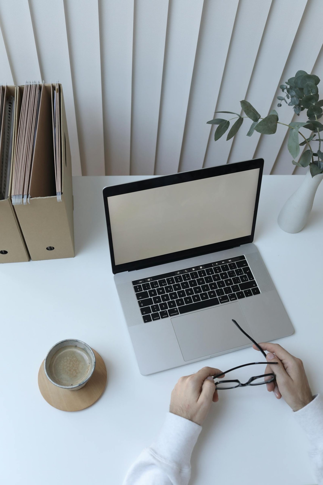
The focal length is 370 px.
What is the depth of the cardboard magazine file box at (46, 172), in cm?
83.7
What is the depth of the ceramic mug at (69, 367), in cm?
74.4
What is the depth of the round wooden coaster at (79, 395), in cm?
73.9
